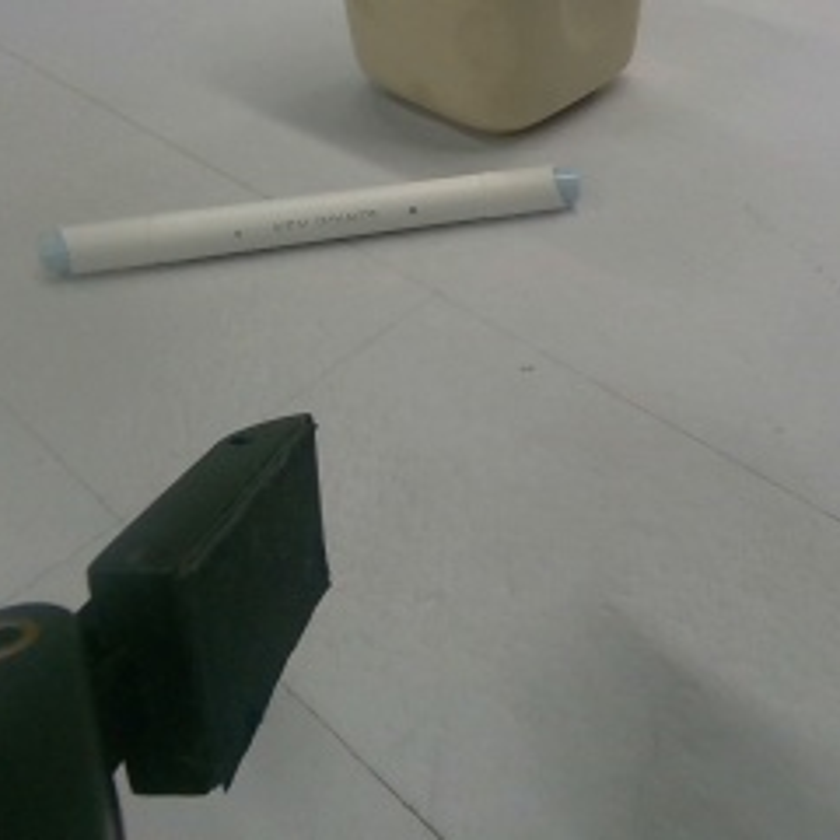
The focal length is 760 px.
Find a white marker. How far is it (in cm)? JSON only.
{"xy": [313, 218], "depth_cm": 21.2}
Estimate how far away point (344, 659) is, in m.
0.136
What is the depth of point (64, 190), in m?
0.234
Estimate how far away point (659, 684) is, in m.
0.134
